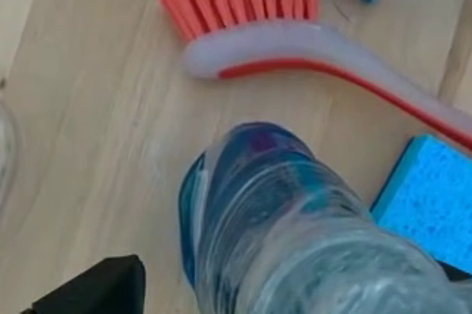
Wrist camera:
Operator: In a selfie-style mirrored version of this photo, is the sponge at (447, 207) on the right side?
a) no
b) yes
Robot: a) no
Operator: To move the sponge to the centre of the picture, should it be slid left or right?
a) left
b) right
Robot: a) left
